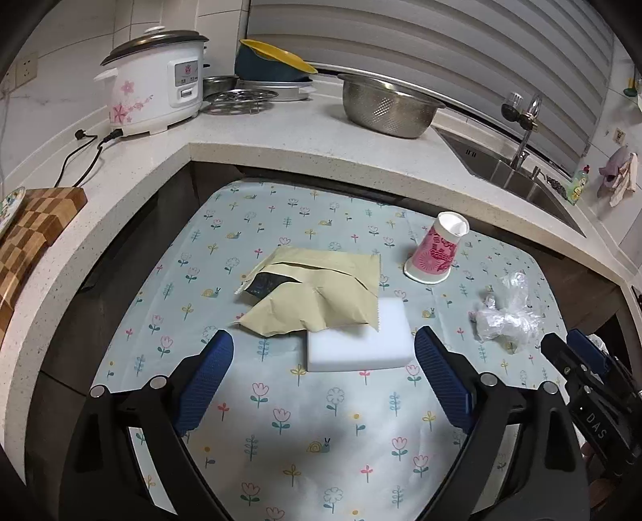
Depth-wise, of the point at (486, 221) and the point at (189, 393), the nearer is the point at (189, 393).
The point at (196, 127) and the point at (283, 320) sit about 45.2 centimetres from each other.
Of the point at (283, 320) and the point at (244, 75), the one farther from the camera is the point at (244, 75).
Checking the point at (468, 429) against the point at (236, 318), the farther from the camera turns out to be the point at (236, 318).
In this image, the depth of the point at (196, 127) is roughly 41.4 centimetres.
